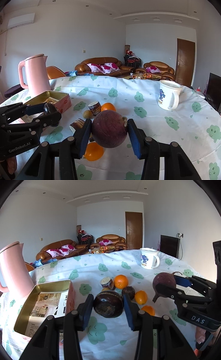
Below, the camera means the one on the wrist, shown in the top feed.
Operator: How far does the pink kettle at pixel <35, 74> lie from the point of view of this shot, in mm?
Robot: roughly 347 mm
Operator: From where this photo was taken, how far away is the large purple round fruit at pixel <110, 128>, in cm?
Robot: roughly 9.4 cm
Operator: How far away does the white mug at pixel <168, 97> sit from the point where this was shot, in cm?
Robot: roughly 28.1 cm
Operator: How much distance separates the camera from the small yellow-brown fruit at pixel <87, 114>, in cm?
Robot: roughly 25.5 cm
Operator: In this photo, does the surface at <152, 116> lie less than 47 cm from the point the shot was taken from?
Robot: yes
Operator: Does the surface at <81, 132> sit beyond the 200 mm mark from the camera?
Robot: no
